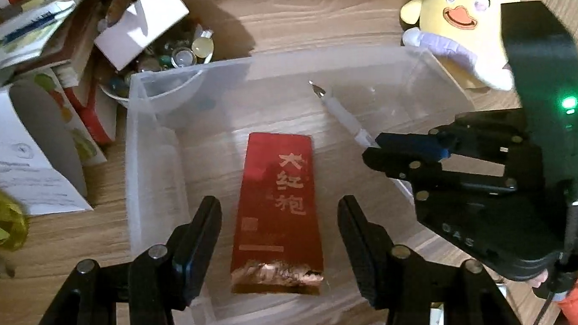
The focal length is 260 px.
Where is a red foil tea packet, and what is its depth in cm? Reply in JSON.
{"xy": [276, 201], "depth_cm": 17.8}
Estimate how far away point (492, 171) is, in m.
0.165
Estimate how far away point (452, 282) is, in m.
0.061
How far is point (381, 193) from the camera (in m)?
0.205
